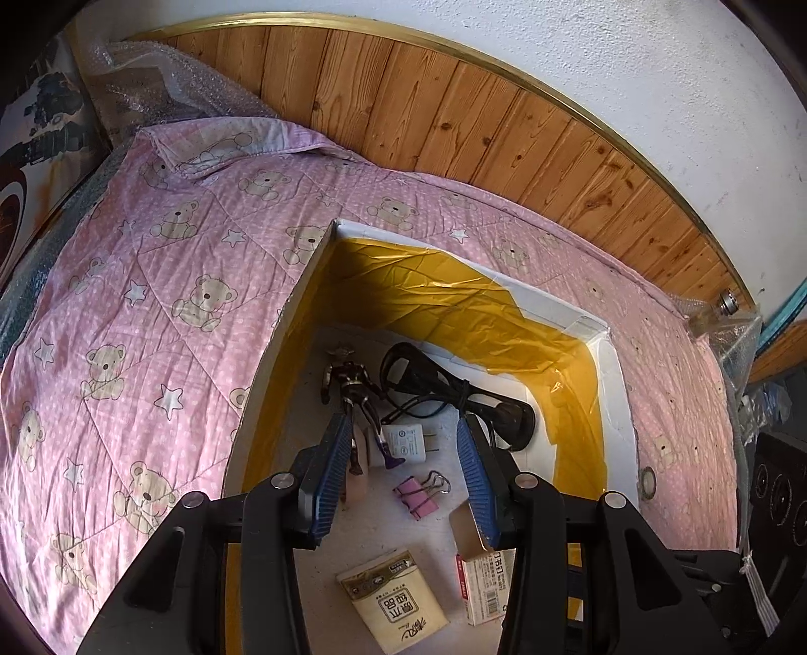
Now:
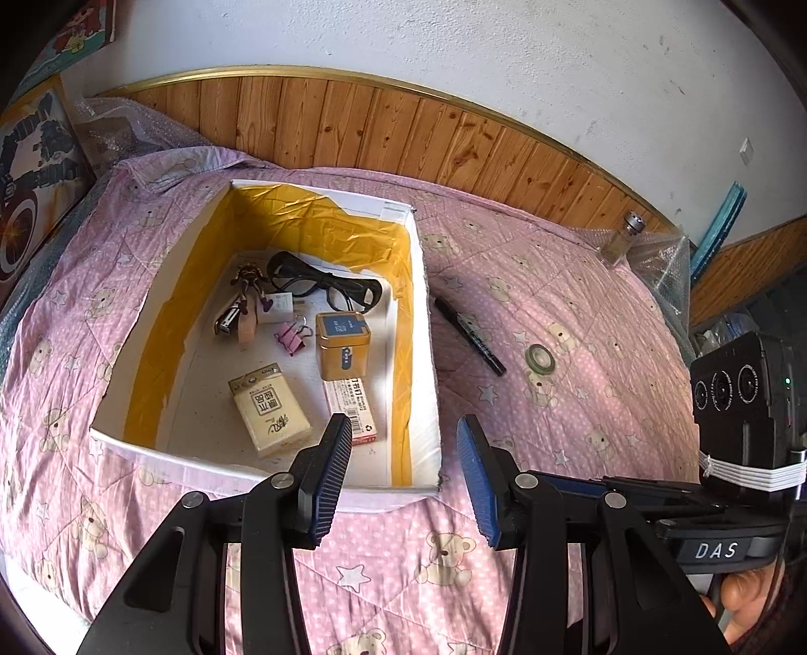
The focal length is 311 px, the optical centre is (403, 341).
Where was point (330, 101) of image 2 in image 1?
[456, 90]
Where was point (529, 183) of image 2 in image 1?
[650, 243]
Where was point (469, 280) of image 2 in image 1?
hidden
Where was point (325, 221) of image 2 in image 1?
[484, 317]
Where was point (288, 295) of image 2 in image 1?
[416, 430]
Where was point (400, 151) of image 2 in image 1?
[530, 177]
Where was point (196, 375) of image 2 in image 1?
hidden
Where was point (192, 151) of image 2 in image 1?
[248, 124]
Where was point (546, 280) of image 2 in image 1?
[655, 372]
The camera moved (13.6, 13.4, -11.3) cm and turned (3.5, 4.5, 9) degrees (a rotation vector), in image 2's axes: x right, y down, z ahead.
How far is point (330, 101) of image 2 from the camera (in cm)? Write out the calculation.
Same point in image 1: (456, 90)
Lens distortion: too large to triangulate
Depth by eye ≈ 45.9 cm
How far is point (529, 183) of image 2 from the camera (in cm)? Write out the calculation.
Same point in image 1: (650, 243)
Lens distortion: too large to triangulate
Depth by eye ≈ 63.6 cm
